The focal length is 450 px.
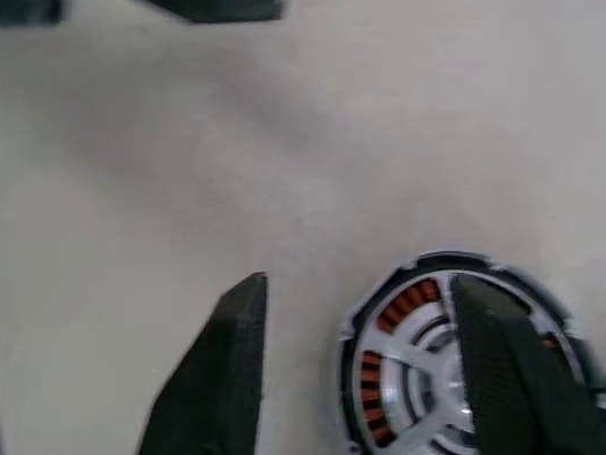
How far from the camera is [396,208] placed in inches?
7.71

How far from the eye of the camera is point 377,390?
0.443 ft

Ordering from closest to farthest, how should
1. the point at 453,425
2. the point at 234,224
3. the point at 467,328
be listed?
1. the point at 467,328
2. the point at 453,425
3. the point at 234,224

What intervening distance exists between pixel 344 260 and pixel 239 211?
47mm

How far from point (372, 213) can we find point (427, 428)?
3.52 inches

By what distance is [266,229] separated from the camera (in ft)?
0.599

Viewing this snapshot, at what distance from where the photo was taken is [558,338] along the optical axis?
0.141 m

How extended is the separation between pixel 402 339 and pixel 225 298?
7.5 cm

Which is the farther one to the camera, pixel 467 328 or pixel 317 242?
pixel 317 242

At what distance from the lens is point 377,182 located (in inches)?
7.91

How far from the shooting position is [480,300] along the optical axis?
8.3 centimetres

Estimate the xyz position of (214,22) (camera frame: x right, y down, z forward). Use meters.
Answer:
(-0.026, -0.060, 0.131)

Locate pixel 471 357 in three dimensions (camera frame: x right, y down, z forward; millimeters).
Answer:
(33, 25, 87)

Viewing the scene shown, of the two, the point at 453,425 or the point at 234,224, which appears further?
the point at 234,224

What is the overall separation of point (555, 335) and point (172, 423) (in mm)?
127

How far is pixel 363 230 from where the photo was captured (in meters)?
0.188

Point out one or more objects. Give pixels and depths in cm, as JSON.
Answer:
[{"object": "rotor", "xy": [437, 366], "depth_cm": 13.9}]

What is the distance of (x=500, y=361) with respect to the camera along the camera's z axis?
2.87 inches
